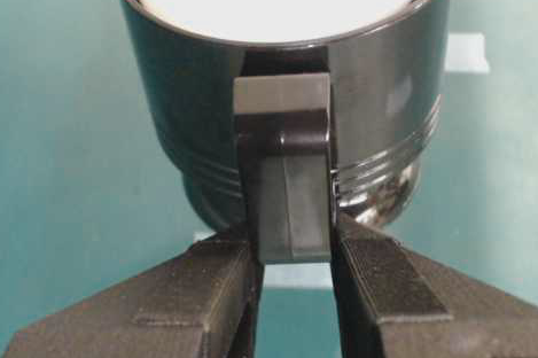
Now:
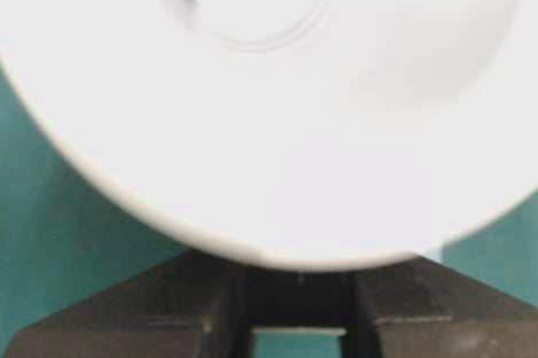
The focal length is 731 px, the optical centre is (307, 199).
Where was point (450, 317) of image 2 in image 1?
on the gripper
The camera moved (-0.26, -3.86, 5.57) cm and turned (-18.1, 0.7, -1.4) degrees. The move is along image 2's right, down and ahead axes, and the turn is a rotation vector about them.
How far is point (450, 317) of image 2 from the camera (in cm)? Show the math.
In image 1: it moves with the camera, so can't triangulate
Depth ~ 8.6 cm
